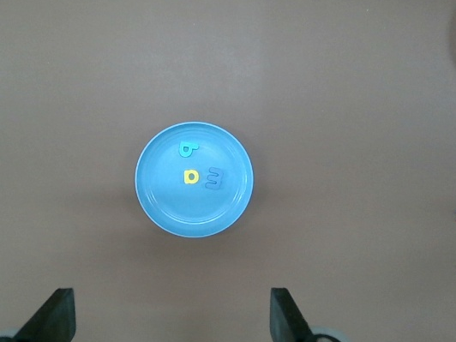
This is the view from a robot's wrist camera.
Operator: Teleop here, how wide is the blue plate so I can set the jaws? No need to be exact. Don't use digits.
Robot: Twenty centimetres.
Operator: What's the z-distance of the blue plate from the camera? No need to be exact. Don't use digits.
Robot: Fifty-seven centimetres.
